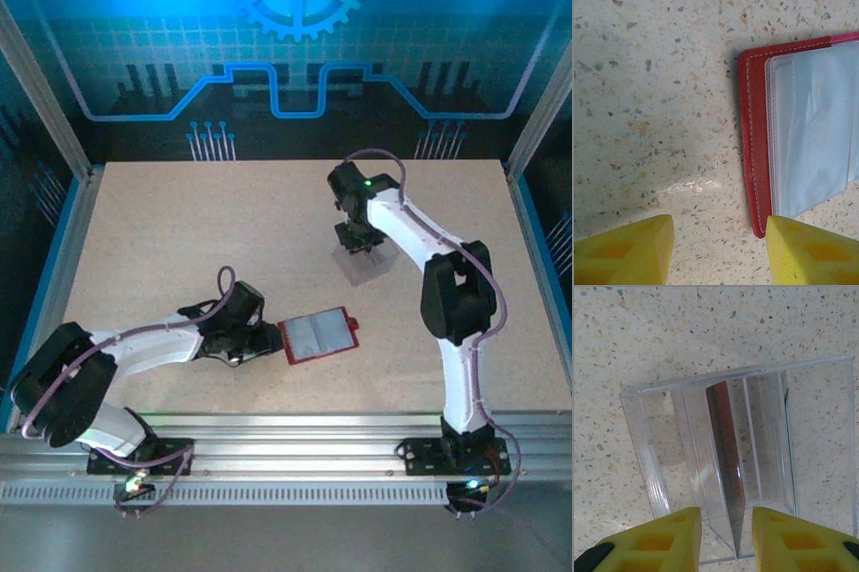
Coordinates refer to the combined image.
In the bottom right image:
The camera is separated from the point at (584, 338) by 0.141 m.
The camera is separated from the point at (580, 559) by 0.058 m.
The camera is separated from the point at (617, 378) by 0.149 m.
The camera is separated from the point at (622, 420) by 0.155 m.
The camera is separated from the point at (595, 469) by 0.158 m.
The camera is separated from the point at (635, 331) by 0.145 m.
